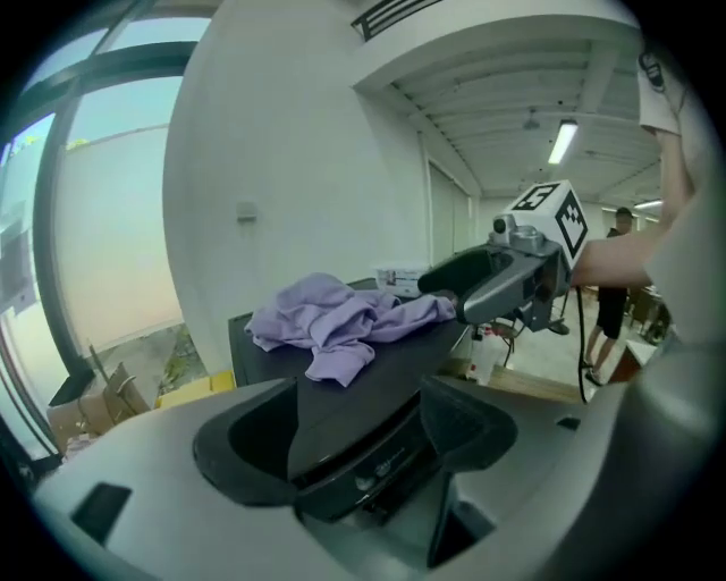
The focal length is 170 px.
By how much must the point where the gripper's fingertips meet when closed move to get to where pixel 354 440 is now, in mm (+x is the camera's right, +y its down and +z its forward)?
(-14, 88, 23)

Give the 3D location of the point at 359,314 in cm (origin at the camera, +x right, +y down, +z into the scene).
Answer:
(-0.3, 3.6, 27.7)

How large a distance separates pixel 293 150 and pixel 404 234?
3.993 feet

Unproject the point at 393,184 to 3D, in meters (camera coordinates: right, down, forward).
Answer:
(0.296, -0.998, 1.404)

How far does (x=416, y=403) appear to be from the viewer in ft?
0.573

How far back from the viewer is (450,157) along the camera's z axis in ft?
7.536

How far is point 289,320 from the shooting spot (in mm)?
285

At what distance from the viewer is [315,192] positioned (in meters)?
0.912

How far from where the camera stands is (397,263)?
0.488 m

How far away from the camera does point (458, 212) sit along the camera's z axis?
3335 mm

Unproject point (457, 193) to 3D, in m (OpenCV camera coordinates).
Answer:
(2.142, -2.201, 3.176)

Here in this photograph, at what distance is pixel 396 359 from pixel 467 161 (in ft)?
13.706

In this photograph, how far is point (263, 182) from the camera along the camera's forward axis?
0.701m

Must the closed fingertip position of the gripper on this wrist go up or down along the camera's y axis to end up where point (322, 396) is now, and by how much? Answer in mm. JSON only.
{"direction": "down", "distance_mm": 74}

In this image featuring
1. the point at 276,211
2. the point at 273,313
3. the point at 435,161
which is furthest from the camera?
the point at 435,161

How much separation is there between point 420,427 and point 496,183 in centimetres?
565.7

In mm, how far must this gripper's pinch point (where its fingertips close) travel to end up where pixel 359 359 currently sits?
127

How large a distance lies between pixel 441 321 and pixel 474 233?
5.443 metres

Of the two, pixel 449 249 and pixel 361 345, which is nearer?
pixel 361 345

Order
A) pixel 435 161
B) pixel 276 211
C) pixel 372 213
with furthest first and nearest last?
pixel 435 161 → pixel 372 213 → pixel 276 211

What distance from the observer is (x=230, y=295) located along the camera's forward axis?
694mm

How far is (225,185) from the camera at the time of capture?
58.2 cm

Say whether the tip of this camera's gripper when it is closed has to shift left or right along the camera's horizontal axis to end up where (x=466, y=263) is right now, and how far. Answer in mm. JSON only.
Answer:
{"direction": "right", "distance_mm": 126}

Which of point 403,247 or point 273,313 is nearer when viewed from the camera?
point 273,313

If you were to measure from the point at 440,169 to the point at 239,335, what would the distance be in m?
3.330

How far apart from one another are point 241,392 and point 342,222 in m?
1.144

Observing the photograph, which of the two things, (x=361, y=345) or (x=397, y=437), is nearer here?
(x=397, y=437)
